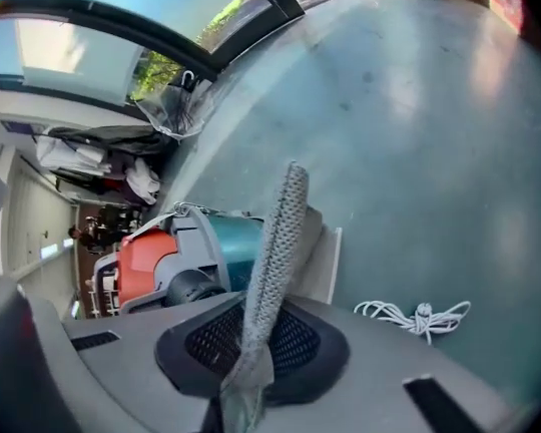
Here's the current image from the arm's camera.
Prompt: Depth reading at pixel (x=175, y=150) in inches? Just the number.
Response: 47.7

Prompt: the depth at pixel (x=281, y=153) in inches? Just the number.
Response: 21.9

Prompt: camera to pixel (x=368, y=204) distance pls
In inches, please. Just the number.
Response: 15.3

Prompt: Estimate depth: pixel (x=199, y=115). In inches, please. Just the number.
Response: 38.9

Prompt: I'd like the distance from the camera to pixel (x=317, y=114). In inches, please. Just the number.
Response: 18.7

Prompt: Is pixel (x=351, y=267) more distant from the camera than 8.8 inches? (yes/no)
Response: Yes

